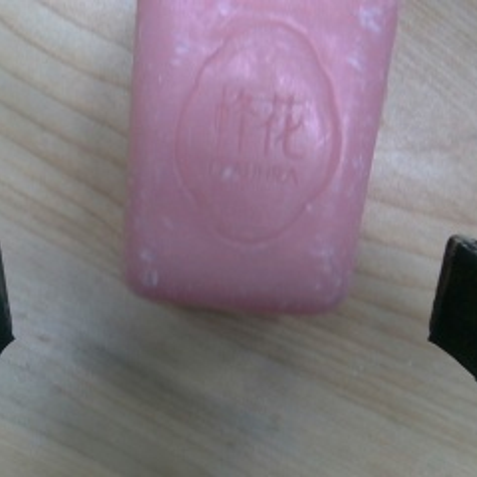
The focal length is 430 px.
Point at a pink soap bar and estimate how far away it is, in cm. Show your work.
Pixel: (259, 74)
Opposite edges: (132, 147), (370, 157)
Apparent span = √((370 - 132)² + (157 - 147)²) = 238 px
Physical span ≈ 4.7 cm
Depth = focal length × physical span / apparent span = 430 × 4.7 / 238 = 8.5 cm
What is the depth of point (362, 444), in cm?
12.6
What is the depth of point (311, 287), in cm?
9.0
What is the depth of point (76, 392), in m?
0.125
